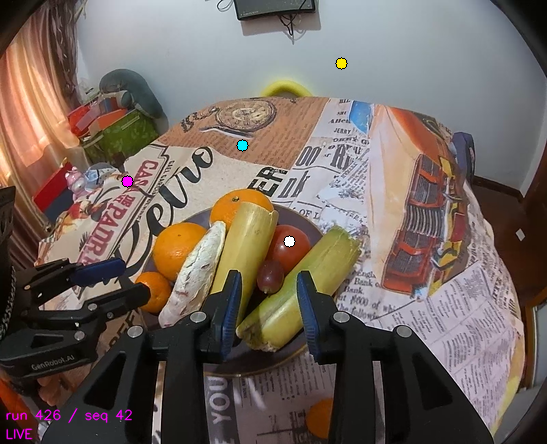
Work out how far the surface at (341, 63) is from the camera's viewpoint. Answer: About 80.6 cm
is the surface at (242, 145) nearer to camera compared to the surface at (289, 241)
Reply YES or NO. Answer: NO
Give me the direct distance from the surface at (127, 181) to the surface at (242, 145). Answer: About 23.5 cm
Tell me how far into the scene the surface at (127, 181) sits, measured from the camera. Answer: About 33.9 cm
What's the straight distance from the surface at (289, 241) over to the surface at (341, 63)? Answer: About 113.2 cm
